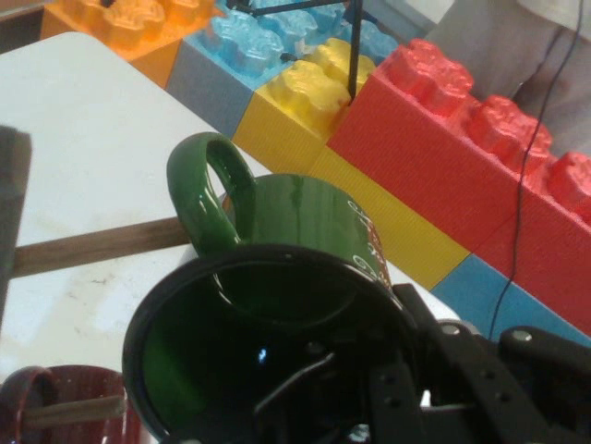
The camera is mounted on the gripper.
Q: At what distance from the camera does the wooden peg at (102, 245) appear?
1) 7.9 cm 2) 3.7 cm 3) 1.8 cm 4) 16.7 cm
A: 4) 16.7 cm
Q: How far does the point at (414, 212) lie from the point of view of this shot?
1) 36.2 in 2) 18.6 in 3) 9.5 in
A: 1) 36.2 in
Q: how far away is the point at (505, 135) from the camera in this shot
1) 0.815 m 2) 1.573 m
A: 1) 0.815 m
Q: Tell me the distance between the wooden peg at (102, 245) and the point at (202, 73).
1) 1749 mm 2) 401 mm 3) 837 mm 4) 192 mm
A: 3) 837 mm
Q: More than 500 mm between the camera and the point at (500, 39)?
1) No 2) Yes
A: 2) Yes
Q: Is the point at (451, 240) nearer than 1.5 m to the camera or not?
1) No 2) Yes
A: 2) Yes
